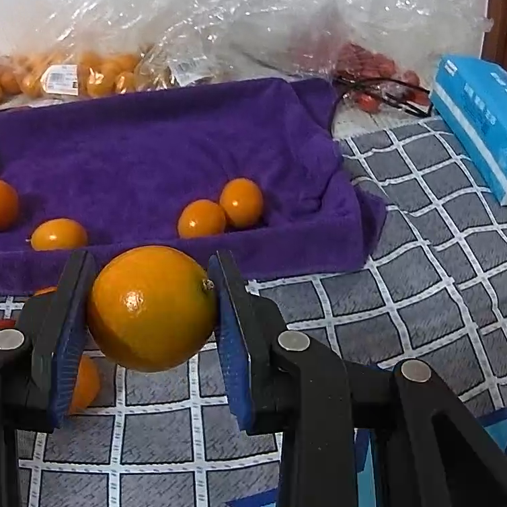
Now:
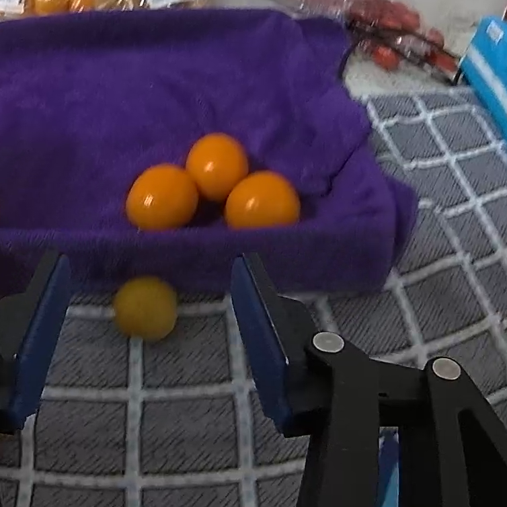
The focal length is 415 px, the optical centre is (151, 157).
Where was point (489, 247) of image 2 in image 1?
[449, 234]
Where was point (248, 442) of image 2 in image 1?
hidden
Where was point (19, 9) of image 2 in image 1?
[74, 91]
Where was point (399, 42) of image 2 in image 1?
[378, 89]
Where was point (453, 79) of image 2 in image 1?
[427, 112]
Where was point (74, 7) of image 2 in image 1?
[119, 88]
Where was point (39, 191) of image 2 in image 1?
[114, 225]
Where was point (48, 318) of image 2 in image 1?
on the gripper
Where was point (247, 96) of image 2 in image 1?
[258, 147]
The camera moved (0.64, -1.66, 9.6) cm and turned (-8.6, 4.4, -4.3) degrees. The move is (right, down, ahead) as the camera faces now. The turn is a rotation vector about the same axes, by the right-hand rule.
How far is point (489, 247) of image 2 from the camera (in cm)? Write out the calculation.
In image 1: (449, 234)
Lens distortion: too large to triangulate
Depth by eye ≈ 17.0 cm
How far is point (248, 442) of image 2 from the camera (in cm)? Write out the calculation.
In image 1: hidden, so can't triangulate
Depth by eye ≈ 12.8 cm
